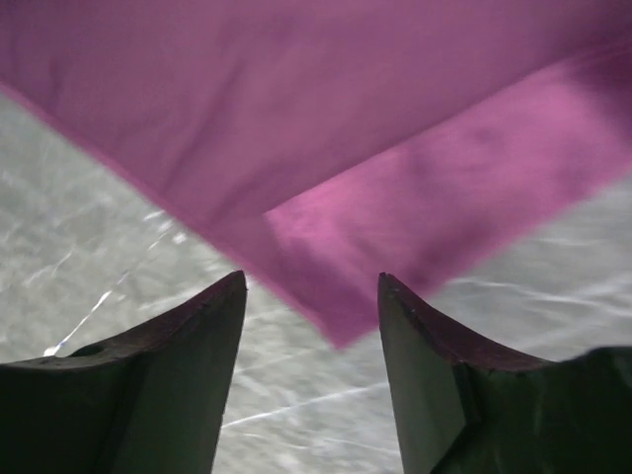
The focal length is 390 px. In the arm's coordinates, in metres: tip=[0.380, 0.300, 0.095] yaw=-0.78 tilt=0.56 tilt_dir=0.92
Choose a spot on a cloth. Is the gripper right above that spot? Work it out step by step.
Cloth: at (341, 142)
Going straight down, the gripper lands at: (325, 225)
Gap right in the picture ≈ 0.008 m
Gap up in the picture ≈ 0.046 m
Picture right, in the arm's axes = (cos(yaw), sin(yaw)) = (cos(-0.78), sin(-0.78)) = (0.711, -0.703)
Picture up, in the arm's axes = (-sin(yaw), cos(yaw)) = (0.703, 0.711)
Move = gap right × picture right + gap up × picture up = 0.008 × (0.711, -0.703) + 0.046 × (0.703, 0.711) = (0.038, 0.027) m
New position = tip + move = (0.380, 0.300) + (0.038, 0.027) = (0.418, 0.327) m
Length of the move = √(0.038² + 0.027²) = 0.047 m
Lined up (within 0.02 m)? 0.047 ≥ 0.02, so no
